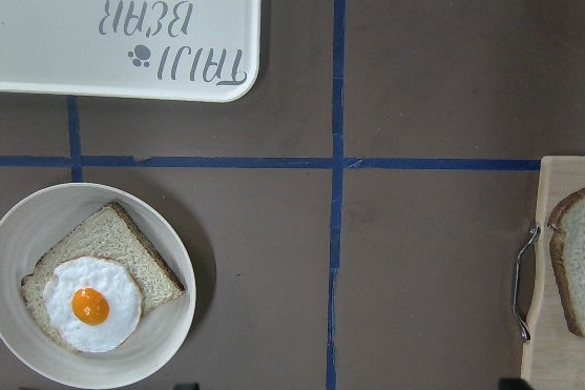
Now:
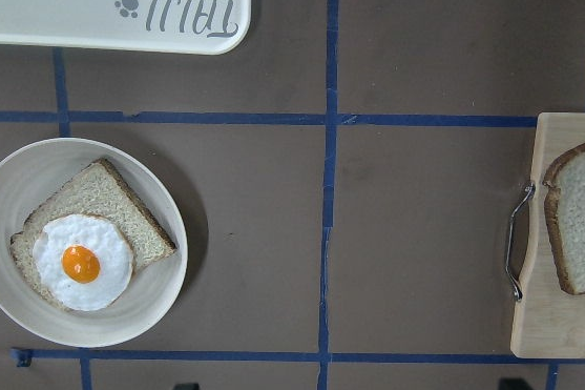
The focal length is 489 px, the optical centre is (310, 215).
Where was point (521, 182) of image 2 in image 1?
[526, 224]
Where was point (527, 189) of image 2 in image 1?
[532, 231]
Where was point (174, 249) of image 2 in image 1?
[183, 291]
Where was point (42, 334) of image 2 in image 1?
[50, 376]
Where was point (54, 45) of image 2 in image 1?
[68, 94]
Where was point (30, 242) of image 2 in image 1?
[41, 284]
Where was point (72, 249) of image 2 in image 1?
[83, 291]
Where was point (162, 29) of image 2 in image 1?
[173, 78]
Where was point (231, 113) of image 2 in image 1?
[240, 157]
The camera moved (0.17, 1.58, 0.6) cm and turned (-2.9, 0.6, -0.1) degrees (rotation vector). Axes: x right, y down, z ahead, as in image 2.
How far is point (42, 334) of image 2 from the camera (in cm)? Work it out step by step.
Same point in image 1: (50, 376)
Lens distortion: small
With the camera's turn undone = (50, 376) rotated by (2.9, -0.6, 0.1) degrees = (47, 349)
Parallax in y = 349 - 334 = 15 px
Pixels from centre = 349 - 215 = 134 px
Depth = (focal length · move down - pixels from centre · move ahead) / parallax = (489 · 1.58 - 134 · 0.6) / 15 = (772.62 - 80.4) / 15 = 692.22 / 15 = 46.1 cm
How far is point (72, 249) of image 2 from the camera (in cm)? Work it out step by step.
Same point in image 1: (83, 291)
Lens distortion: small
With the camera's turn undone = (83, 291) rotated by (2.9, -0.6, 0.1) degrees = (78, 266)
Parallax in y = 266 - 249 = 17 px
Pixels from centre = 266 - 215 = 51 px
Depth = (focal length · move down - pixels from centre · move ahead) / parallax = (489 · 1.58 - 51 · 0.6) / 17 = (772.62 - 30.6) / 17 = 742.02 / 17 = 43.6 cm
